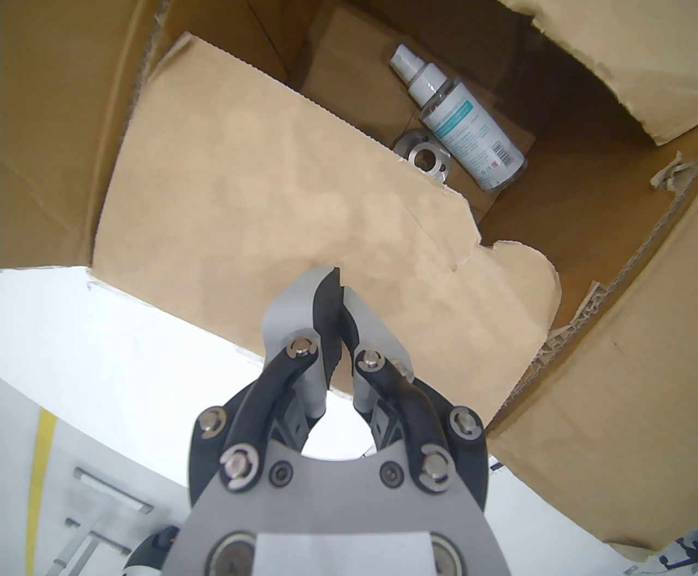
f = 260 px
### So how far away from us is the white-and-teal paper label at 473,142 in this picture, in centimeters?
about 20.1cm

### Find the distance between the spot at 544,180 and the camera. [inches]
about 7.7in

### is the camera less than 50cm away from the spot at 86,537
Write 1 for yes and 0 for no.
0

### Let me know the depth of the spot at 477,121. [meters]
about 0.194m

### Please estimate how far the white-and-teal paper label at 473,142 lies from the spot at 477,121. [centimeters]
about 1.5cm

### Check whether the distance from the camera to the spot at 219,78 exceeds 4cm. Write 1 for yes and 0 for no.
1

